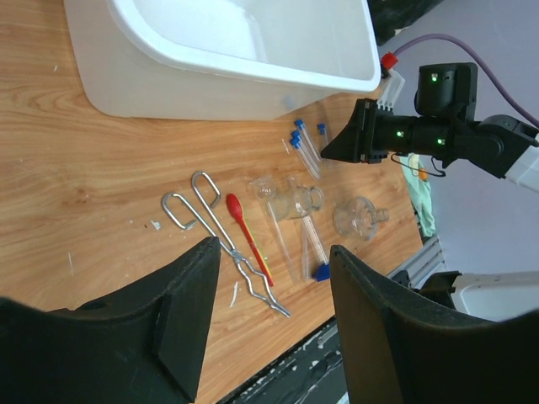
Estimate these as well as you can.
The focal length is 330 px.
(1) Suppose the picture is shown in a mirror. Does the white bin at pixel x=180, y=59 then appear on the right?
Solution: yes
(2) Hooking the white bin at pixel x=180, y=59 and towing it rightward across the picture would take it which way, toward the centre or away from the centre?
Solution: toward the centre
